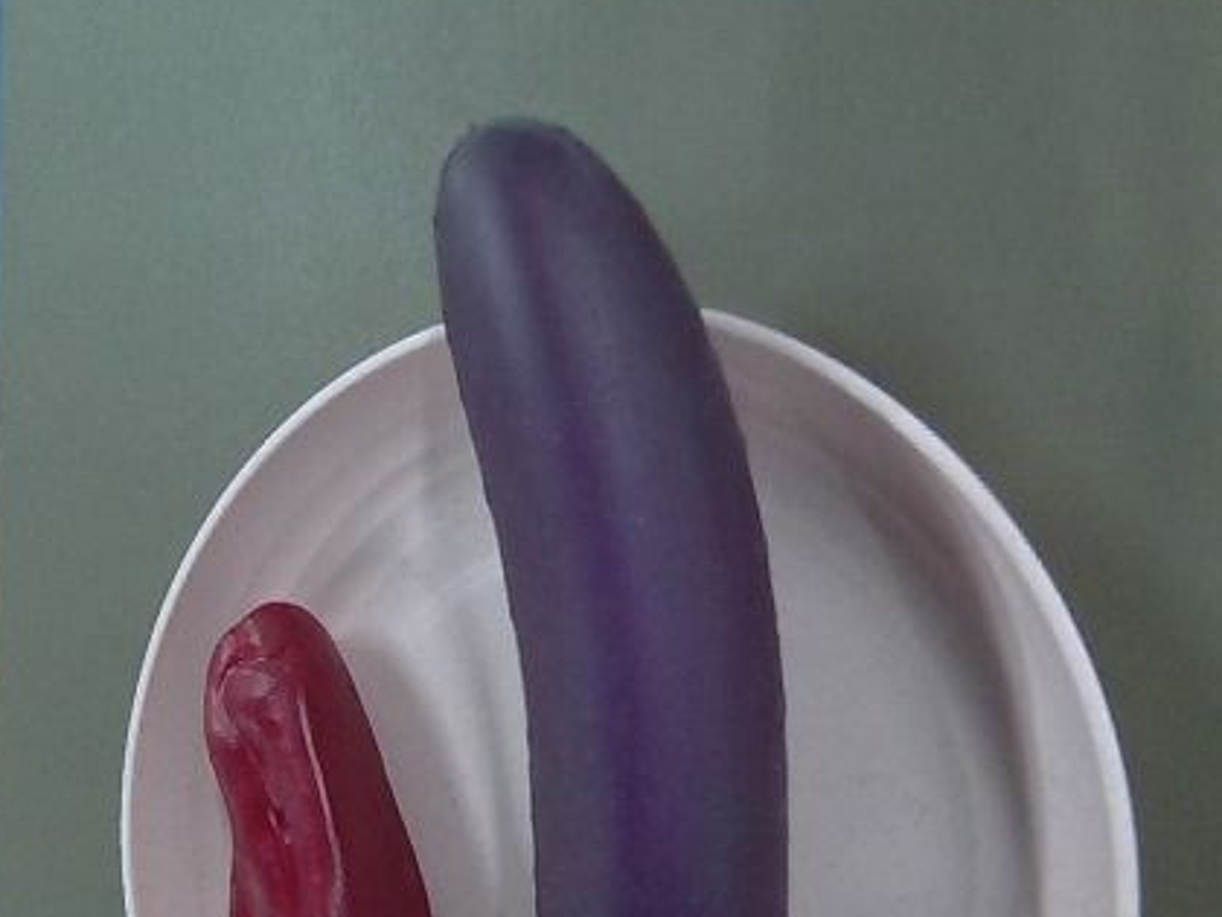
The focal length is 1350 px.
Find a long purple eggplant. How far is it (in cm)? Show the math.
Location: (589, 379)
Edge pixels: (530, 747), (782, 723)
Apparent span = sqrt((782 - 530)^2 + (747 - 723)^2) = 253 px
Actual span: about 3.7 cm
Depth = focal length * actual span / apparent span = 1350 * 3.7 / 253 = 19.7 cm
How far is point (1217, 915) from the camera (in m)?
0.216
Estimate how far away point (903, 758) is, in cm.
23.5
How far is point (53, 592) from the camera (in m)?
0.345
